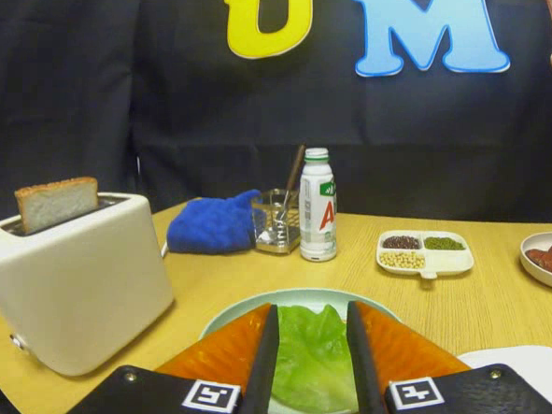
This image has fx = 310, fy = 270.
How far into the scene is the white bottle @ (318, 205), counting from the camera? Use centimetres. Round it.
I'd say 48 centimetres.
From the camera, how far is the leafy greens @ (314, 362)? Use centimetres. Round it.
Approximately 24 centimetres.
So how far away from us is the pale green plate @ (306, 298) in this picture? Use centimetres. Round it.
Estimated at 35 centimetres.
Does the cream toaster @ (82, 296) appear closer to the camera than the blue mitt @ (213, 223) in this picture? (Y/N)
Y
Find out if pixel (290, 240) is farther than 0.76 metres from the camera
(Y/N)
N
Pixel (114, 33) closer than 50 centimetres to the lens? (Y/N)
N
